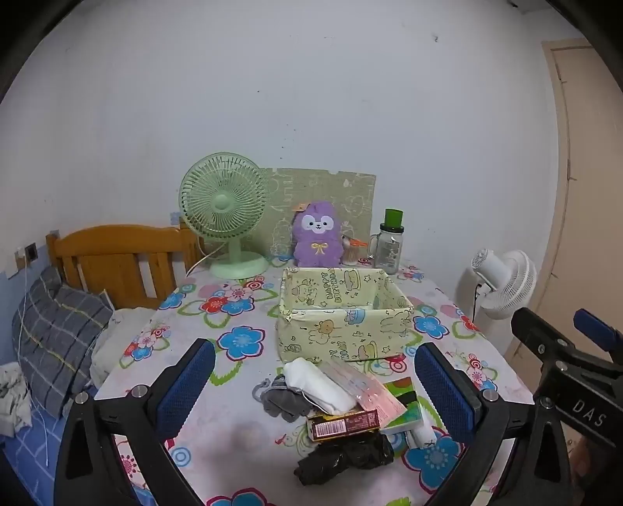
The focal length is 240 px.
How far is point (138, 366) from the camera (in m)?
0.297
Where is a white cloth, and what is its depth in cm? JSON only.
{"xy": [126, 324], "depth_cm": 53.5}
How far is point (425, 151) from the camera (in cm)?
68.7
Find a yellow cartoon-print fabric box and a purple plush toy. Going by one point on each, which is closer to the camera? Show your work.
Yellow cartoon-print fabric box: pixel (345, 313), depth ≈ 31.6 cm
Purple plush toy: pixel (316, 232), depth ≈ 66.6 cm
Depths: 31.6 < 66.6
Closer to the camera: yellow cartoon-print fabric box
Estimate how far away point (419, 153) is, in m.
0.690
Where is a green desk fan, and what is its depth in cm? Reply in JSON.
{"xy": [224, 188], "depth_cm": 48.6}
